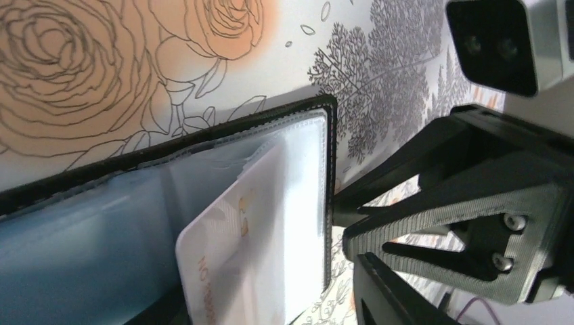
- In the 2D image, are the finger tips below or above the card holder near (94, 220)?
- below
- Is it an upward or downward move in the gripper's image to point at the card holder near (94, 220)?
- up
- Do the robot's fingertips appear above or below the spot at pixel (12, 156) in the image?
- below
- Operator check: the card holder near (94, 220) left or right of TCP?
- left
